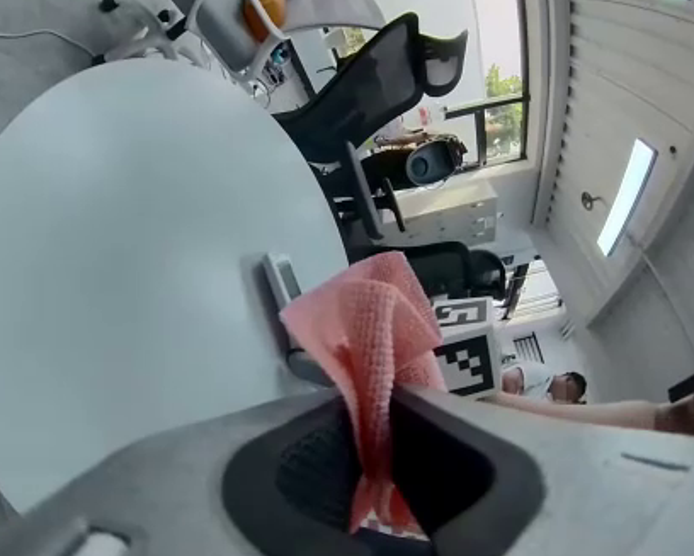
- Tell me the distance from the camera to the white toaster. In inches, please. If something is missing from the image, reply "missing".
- missing
